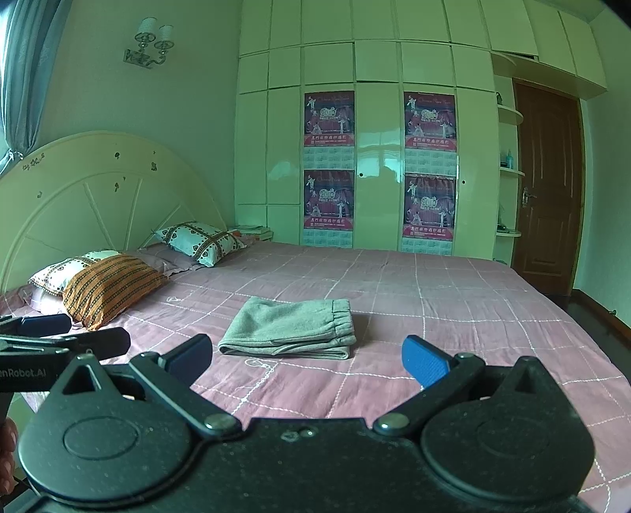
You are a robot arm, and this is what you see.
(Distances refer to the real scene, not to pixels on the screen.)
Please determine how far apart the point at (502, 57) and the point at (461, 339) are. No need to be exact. 234cm
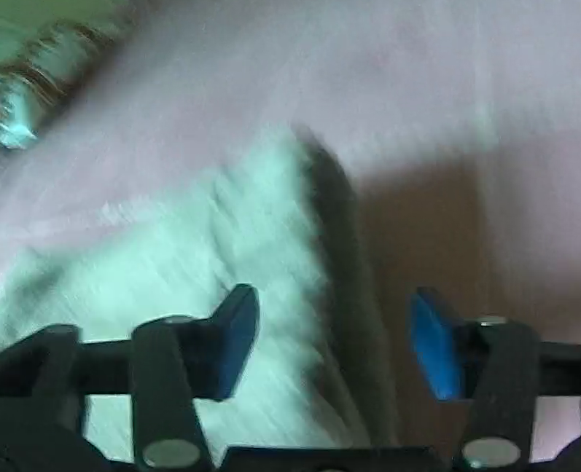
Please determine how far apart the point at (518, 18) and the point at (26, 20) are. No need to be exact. 151cm
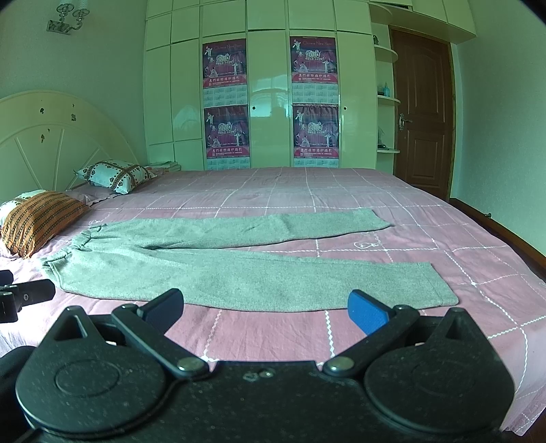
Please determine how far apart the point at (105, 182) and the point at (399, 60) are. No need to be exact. 288cm
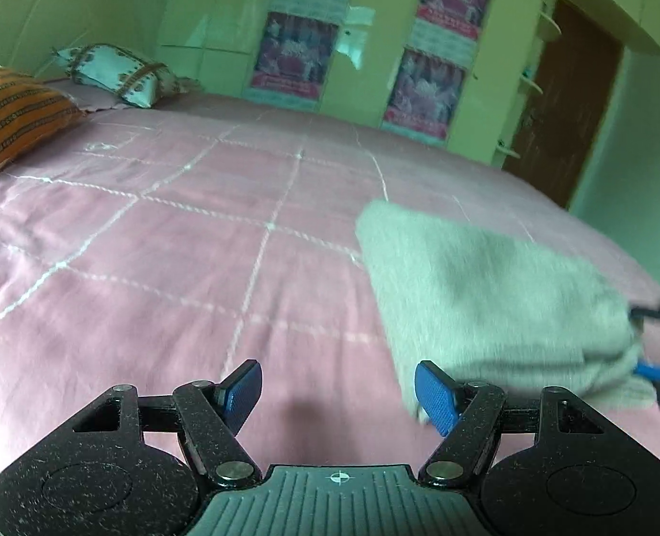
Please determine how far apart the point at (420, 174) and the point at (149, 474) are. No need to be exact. 72cm
